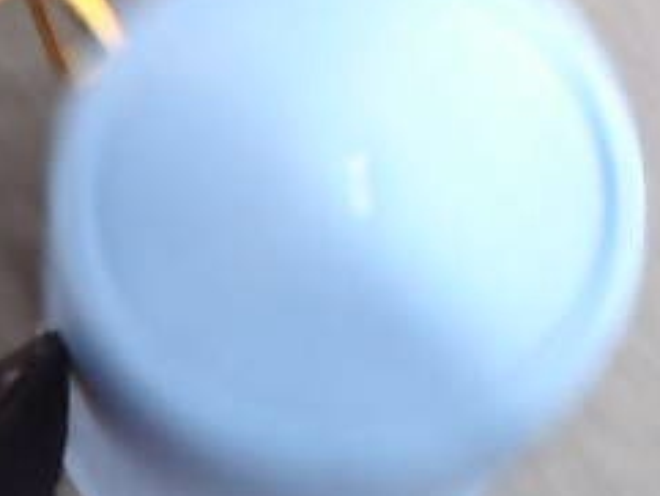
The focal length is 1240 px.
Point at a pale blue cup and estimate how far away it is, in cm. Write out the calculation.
Location: (349, 171)
Edges: (47, 260), (642, 260)
Span in the image = 642 - 47 = 595 px
Actual span: about 5.6 cm
Distance from the camera = focal length * actual span / span in the image = 1240 * 5.6 / 595 = 11.7 cm
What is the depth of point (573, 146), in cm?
12.3
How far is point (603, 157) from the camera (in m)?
0.123
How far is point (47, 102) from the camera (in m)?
0.273
